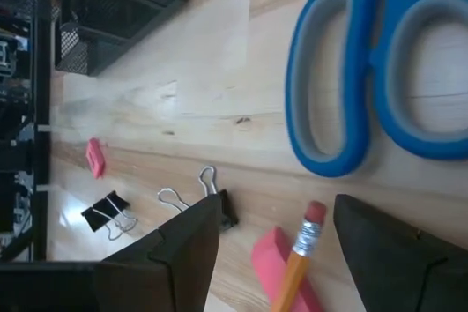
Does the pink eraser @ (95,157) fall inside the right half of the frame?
No.
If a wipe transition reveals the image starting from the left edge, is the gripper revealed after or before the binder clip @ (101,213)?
After.
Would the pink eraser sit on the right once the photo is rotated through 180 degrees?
Yes.
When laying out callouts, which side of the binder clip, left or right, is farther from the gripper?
Left.
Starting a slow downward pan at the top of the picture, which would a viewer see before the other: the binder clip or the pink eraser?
The pink eraser.
